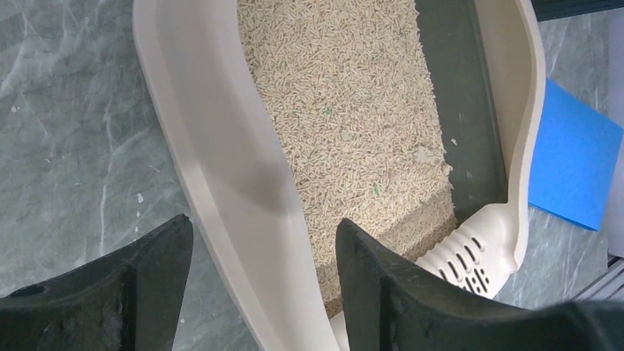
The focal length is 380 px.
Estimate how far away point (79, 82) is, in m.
0.236
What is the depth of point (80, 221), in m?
0.244
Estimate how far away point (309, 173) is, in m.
0.306
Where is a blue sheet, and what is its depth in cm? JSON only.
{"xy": [580, 137], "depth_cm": 52.6}
